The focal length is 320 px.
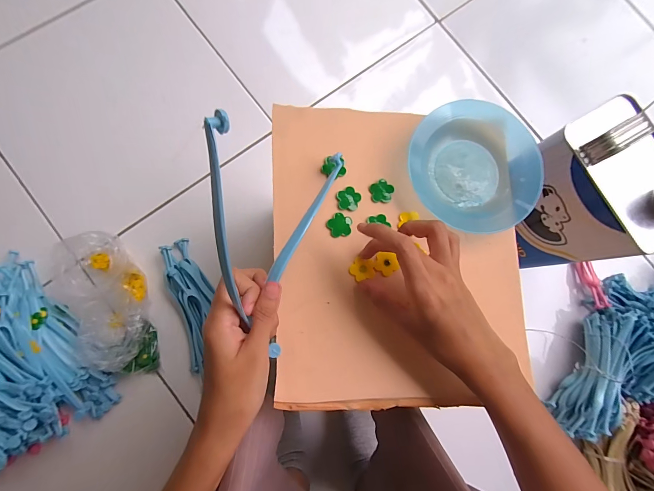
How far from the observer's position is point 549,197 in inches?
15.91

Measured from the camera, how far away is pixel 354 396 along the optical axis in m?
0.284

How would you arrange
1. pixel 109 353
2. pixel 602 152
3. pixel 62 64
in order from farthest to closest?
pixel 62 64 → pixel 109 353 → pixel 602 152

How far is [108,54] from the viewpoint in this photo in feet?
2.237

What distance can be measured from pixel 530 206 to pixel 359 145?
0.568 feet

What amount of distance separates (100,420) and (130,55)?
0.727m

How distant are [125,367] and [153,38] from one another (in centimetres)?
69.3

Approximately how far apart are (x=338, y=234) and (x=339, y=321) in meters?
0.082

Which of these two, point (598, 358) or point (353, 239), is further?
point (598, 358)

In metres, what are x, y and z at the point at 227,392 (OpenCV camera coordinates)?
(-0.068, 0.101, 0.219)

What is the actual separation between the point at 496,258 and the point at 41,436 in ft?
1.890

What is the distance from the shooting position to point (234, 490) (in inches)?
8.85

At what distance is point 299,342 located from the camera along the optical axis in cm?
28.7

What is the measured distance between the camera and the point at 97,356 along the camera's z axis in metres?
0.432

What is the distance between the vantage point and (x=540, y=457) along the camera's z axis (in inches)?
9.19

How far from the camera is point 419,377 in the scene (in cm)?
28.2

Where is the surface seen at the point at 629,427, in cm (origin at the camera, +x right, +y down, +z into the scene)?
(46.4, 27.8, 48.7)

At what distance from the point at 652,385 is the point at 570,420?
0.429ft

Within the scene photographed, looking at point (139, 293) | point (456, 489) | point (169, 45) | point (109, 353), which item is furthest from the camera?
point (169, 45)

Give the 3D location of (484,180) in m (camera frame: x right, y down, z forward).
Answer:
(0.159, -0.066, 0.322)

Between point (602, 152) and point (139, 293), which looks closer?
point (602, 152)

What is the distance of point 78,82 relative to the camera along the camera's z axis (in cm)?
66.3
